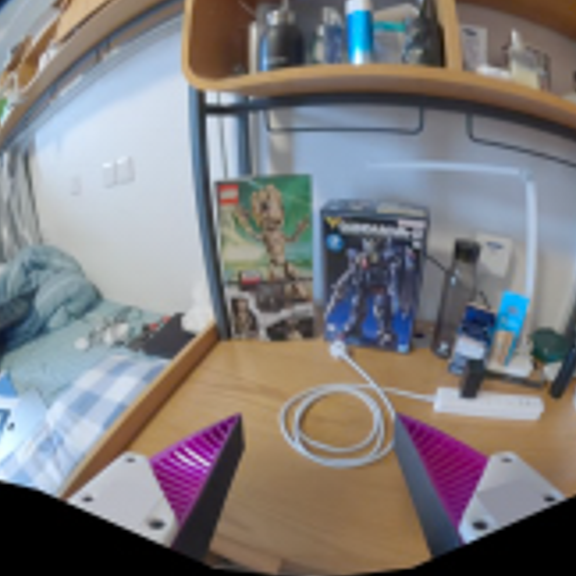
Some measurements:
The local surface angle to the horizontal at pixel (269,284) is 85 degrees.
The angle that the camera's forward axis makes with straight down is 63 degrees.
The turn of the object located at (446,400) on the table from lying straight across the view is 20 degrees.
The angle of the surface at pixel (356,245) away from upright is 3 degrees.
